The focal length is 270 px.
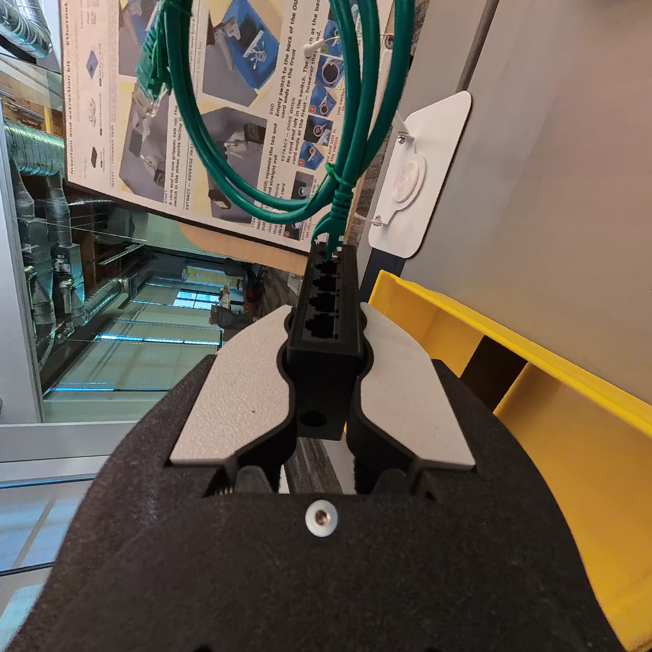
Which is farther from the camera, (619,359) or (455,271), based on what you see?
(455,271)

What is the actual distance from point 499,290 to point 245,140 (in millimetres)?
347

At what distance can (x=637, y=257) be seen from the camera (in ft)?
0.667

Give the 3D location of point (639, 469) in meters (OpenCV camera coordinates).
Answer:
(0.219, 0.100, 0.191)

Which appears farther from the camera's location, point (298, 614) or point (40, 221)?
point (40, 221)

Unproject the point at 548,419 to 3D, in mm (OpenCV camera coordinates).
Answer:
(198, 83, 243)

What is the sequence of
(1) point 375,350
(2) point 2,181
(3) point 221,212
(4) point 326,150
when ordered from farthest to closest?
(2) point 2,181 → (3) point 221,212 → (4) point 326,150 → (1) point 375,350

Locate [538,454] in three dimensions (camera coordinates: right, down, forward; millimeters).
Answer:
(192, 116, 248)

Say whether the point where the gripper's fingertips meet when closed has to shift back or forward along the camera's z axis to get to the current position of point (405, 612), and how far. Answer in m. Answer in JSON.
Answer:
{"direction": "back", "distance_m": 0.104}

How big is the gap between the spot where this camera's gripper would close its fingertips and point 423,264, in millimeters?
316

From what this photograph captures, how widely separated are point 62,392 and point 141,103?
4.609 m

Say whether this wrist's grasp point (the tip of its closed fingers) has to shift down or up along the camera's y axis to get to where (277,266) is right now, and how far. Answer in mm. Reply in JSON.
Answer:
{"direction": "up", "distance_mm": 76}

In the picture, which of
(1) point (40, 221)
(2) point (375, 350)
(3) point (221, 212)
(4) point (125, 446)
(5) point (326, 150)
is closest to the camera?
(4) point (125, 446)

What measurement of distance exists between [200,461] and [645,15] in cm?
41.6

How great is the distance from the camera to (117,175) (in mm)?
378

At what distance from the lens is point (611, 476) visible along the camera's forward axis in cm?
20.3

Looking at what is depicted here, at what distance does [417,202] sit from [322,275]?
1.261 ft

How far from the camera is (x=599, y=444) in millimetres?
212

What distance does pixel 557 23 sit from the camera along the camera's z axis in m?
0.271

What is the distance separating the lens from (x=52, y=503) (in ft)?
7.817

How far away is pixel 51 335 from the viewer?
10.365 ft

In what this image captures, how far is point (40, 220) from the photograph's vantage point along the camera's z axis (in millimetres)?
2763

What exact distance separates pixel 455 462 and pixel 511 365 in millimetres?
237

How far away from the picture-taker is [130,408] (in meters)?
3.033

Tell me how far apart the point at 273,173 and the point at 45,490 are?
11.933 ft

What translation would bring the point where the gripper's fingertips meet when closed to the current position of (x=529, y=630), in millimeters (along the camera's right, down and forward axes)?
(30, 51, -106)
